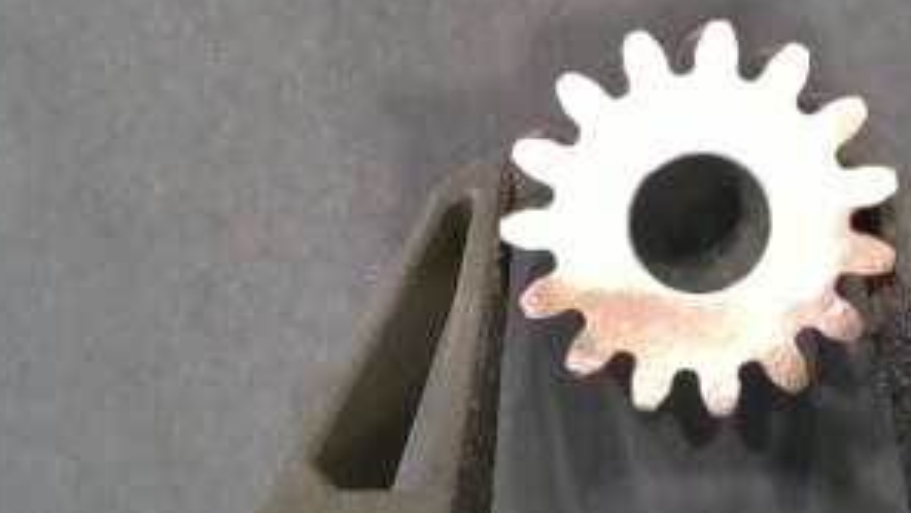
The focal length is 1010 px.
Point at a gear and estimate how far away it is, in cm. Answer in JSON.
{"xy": [671, 298], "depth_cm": 11.3}
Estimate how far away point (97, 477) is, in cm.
14.3
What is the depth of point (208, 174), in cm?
13.8
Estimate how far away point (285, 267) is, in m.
0.140
